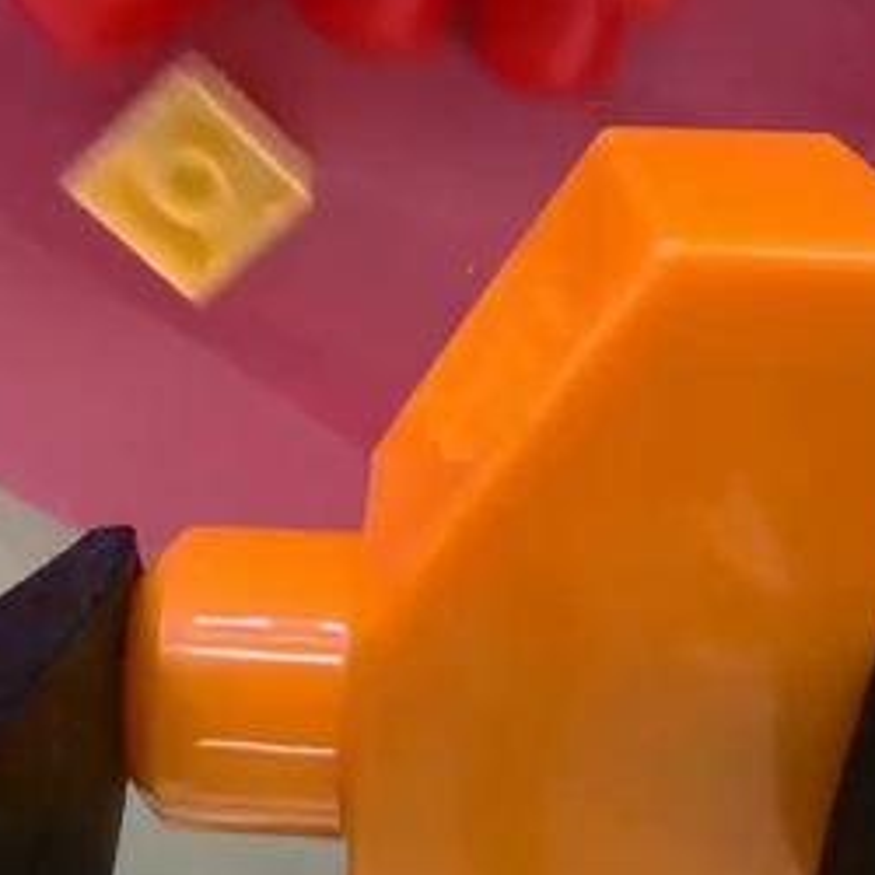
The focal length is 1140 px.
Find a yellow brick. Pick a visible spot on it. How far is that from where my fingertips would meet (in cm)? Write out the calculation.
Where the fingertips would meet: at (465, 587), depth ≈ 10.9 cm
Yellow brick: at (187, 183), depth ≈ 21.0 cm
Forward = object depth - fingertip depth = 21.0 - 10.9 = 10.1 cm
Right of the fingertips ≈ -4.1 cm
Down from the fingertips ≈ -5.7 cm
Straight-line distance = √(forward² + right² + down²) = √(10.1² + (-4.1)² + (-5.7)²) = 12.3 cm
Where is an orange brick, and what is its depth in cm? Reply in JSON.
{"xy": [645, 526], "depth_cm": 7.6}
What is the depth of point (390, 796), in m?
0.088
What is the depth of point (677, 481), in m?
0.075
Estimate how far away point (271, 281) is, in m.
0.243
